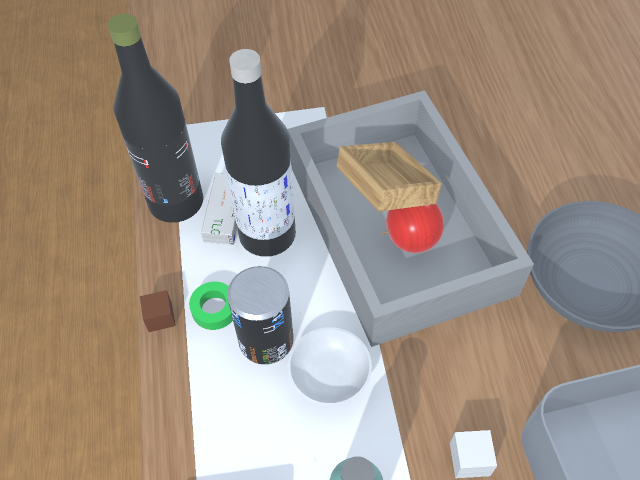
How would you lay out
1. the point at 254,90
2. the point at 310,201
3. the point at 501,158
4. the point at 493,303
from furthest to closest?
1. the point at 501,158
2. the point at 310,201
3. the point at 493,303
4. the point at 254,90

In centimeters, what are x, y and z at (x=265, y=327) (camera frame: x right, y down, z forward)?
(-5.8, 9.3, 75.9)

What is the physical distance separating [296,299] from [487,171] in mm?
333

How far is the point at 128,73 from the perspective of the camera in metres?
0.764

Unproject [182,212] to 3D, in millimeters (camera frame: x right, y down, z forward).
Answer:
(-182, -36, 943)

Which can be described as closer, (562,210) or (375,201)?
(375,201)

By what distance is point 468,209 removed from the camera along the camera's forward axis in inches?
36.54

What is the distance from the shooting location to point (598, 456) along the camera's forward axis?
0.776m

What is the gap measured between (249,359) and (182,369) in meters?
0.080

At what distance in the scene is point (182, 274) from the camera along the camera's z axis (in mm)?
912

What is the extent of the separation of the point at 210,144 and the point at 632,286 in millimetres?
599

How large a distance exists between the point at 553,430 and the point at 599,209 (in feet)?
0.959

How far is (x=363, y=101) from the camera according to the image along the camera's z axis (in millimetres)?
1077

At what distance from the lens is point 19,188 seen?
207.1 centimetres

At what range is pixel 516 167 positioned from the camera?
3.292 ft

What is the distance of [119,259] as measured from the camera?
6.341 feet

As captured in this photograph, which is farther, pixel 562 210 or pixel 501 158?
pixel 501 158
